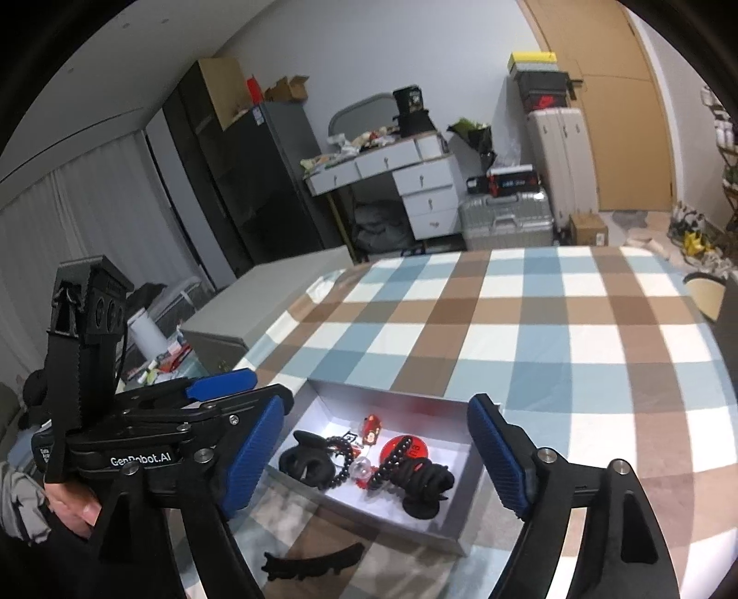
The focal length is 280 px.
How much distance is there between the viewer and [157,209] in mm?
2289

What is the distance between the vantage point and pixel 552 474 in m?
0.06

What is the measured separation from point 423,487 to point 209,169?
2.83 m

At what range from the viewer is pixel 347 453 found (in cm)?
23.6

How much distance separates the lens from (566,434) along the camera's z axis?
183 mm

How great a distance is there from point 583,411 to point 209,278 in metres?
3.46

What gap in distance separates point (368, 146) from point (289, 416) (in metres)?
1.76

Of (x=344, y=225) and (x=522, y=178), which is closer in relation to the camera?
(x=522, y=178)

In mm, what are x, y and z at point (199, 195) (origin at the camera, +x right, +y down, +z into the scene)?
(-1754, -1233, 2221)

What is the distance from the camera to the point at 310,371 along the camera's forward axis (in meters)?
0.39

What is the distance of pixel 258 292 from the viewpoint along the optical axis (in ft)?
2.04

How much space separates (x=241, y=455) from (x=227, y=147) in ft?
8.18

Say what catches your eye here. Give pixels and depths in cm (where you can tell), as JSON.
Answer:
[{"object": "box", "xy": [397, 399], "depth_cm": 21.6}, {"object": "black curved clip", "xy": [314, 561]}]

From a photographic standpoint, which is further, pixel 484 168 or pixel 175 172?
pixel 175 172

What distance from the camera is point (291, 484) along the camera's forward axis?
191mm

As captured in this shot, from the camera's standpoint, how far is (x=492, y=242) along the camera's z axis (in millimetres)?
1290

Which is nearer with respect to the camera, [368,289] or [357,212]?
[368,289]

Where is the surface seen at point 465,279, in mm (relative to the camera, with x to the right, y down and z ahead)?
(144, -66, 447)
